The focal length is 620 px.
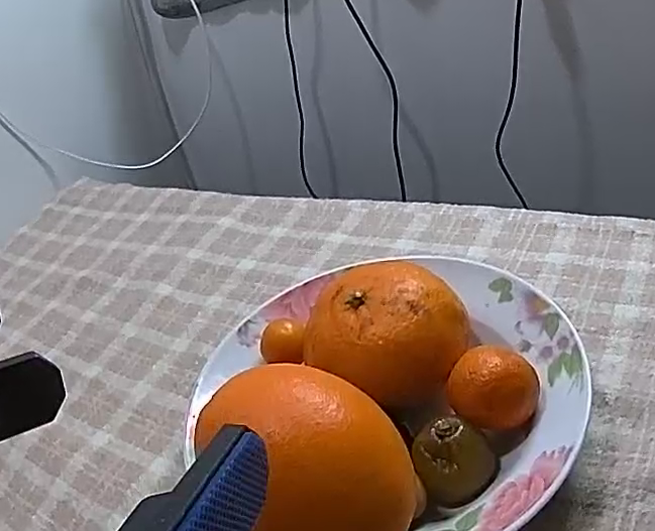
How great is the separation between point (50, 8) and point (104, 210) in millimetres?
236

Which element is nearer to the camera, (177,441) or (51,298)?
(177,441)

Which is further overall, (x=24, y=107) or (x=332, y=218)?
(x=24, y=107)

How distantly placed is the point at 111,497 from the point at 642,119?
49.3 cm

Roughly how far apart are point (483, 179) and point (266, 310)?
0.35 meters

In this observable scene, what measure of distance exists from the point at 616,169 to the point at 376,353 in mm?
388

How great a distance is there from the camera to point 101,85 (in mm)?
661

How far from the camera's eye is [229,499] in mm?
104

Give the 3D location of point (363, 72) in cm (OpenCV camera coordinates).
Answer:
(3.0, -18.9, 59.1)

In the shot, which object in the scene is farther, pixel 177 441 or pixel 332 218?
pixel 332 218

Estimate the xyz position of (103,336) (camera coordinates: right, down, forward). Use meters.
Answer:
(-0.154, 0.046, 0.400)

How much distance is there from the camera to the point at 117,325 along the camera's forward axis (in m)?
0.41

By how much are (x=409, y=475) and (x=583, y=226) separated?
23.6 cm

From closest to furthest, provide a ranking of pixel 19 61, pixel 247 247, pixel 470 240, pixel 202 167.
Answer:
1. pixel 470 240
2. pixel 247 247
3. pixel 19 61
4. pixel 202 167

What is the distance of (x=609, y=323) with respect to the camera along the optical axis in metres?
0.29

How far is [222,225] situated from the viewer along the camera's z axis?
0.47 meters

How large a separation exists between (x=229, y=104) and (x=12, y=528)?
527mm

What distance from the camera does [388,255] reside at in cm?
39.0

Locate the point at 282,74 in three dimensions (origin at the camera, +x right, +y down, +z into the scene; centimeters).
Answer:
(-5.4, -20.0, 63.8)

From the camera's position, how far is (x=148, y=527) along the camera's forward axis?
8.7 cm

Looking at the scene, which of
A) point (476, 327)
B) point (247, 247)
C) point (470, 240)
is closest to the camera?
point (476, 327)

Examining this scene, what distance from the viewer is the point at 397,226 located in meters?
0.41

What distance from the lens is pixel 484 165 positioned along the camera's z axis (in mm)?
588
